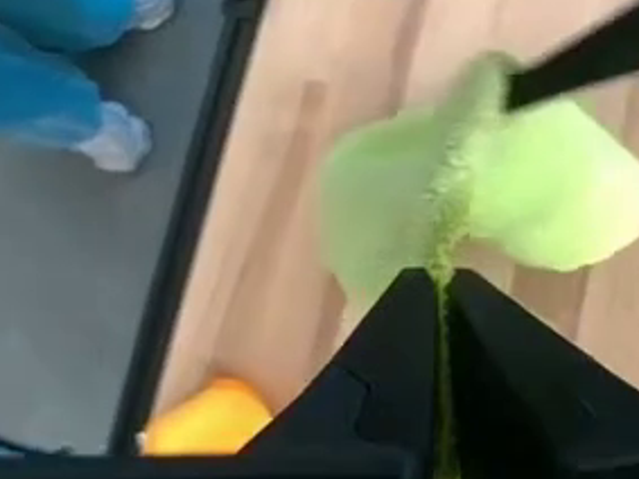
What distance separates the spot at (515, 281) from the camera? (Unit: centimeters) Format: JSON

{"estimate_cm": 40.7}

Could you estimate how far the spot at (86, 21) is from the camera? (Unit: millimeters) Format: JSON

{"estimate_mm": 1066}

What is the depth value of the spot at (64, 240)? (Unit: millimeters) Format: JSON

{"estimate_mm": 1372}

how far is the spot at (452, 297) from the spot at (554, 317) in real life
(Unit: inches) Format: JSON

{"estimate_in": 13.0}

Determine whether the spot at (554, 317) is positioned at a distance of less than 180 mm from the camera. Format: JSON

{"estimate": false}

